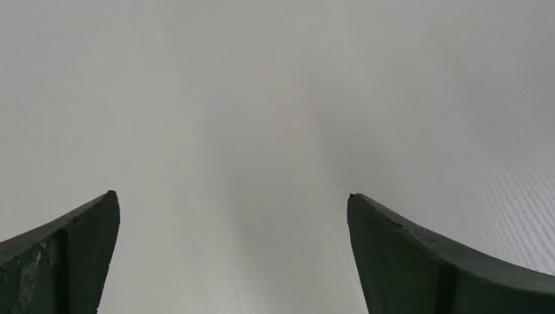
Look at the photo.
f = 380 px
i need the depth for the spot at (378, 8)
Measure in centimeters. Roughly 32.2 cm.
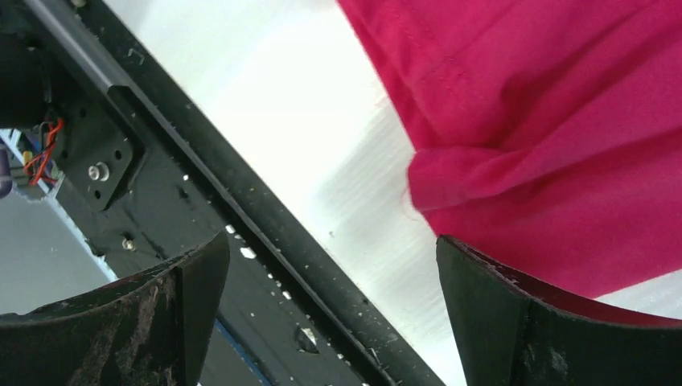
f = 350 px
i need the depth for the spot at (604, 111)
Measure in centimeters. Roughly 12.3 cm.
